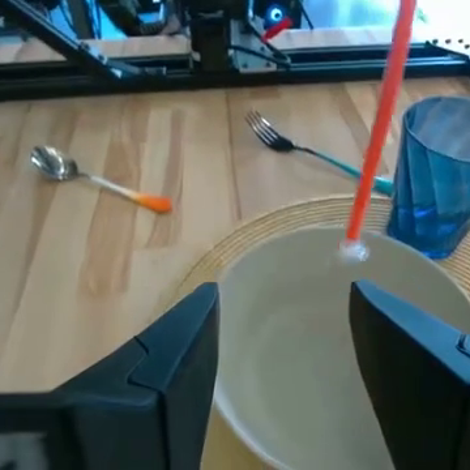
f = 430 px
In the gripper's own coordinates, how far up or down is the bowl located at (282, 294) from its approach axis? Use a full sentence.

The TCP, moving up or down in the end effector's frame to center on the bowl located at (282, 294), needs to go 0.099m down.

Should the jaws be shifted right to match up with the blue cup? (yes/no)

yes

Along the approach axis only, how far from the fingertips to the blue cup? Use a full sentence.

The remaining forward travel before the fingers are even with the blue cup is 0.193m.

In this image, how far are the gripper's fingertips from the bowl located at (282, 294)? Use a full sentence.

From the fingertips, the distance to the bowl comes to 0.211m.

